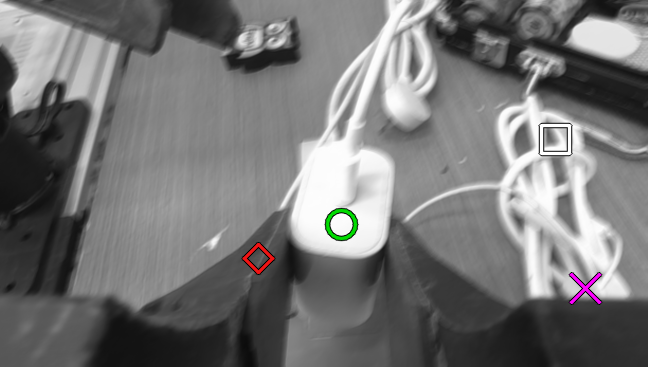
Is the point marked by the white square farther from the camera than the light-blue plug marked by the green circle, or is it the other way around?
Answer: The point marked by the white square, I'd say.
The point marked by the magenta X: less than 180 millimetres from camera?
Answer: No
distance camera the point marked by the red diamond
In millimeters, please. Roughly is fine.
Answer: Estimated at 104 millimetres.
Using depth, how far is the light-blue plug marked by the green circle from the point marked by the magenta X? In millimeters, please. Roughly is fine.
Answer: They're about 168 millimetres apart.
